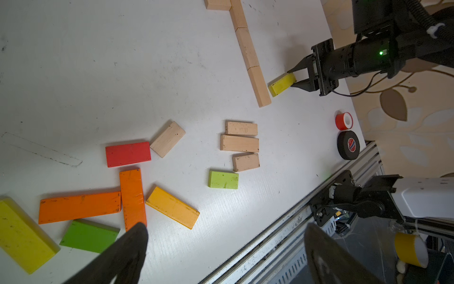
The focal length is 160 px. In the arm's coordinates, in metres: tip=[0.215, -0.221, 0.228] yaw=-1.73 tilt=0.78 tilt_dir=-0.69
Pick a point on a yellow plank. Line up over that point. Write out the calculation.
Yellow plank: at (161, 200)
Going straight down, the gripper lands at: (173, 192)
Offset right in the image ≈ -0.021 m
Offset up in the image ≈ -0.009 m
Image right, in the arm's axes = (cos(yaw), sin(yaw)) = (cos(-1.73), sin(-1.73)) = (-0.159, -0.987)
Image up, in the arm's axes = (-sin(yaw), cos(yaw)) = (0.987, -0.159)
Move = offset right × image right + offset up × image up = -0.021 × (-0.159, -0.987) + (-0.009) × (0.987, -0.159) = (-0.006, 0.022) m
Goal = tip + move = (0.215, -0.221) + (-0.006, 0.022) = (0.209, -0.199) m
Distance to move = √((-0.006)² + 0.022²) = 0.023 m
Lined up already (within 0.02 m)? 0.023 ≥ 0.02, so no
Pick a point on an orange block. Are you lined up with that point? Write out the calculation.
Orange block: at (130, 176)
Going straight down, the gripper lands at: (173, 192)
Offset right in the image ≈ -0.068 m
Offset up in the image ≈ 0.028 m
Image right, in the arm's axes = (cos(yaw), sin(yaw)) = (cos(-1.73), sin(-1.73)) = (-0.159, -0.987)
Image up, in the arm's axes = (-sin(yaw), cos(yaw)) = (0.987, -0.159)
Move = offset right × image right + offset up × image up = -0.068 × (-0.159, -0.987) + 0.028 × (0.987, -0.159) = (0.038, 0.063) m
Goal = tip + move = (0.215, -0.221) + (0.038, 0.063) = (0.253, -0.158) m
Distance to move = √(0.038² + 0.063²) = 0.074 m
Lined up (within 0.02 m)? 0.074 ≥ 0.02, so no
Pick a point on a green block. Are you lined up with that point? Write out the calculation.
Green block: at (89, 236)
Going straight down, the gripper lands at: (173, 192)
Offset right in the image ≈ -0.111 m
Offset up in the image ≈ -0.047 m
Image right, in the arm's axes = (cos(yaw), sin(yaw)) = (cos(-1.73), sin(-1.73)) = (-0.159, -0.987)
Image up, in the arm's axes = (-sin(yaw), cos(yaw)) = (0.987, -0.159)
Move = offset right × image right + offset up × image up = -0.111 × (-0.159, -0.987) + (-0.047) × (0.987, -0.159) = (-0.029, 0.117) m
Goal = tip + move = (0.215, -0.221) + (-0.029, 0.117) = (0.186, -0.104) m
Distance to move = √((-0.029)² + 0.117²) = 0.121 m
Lined up (within 0.02 m)? 0.121 ≥ 0.02, so no
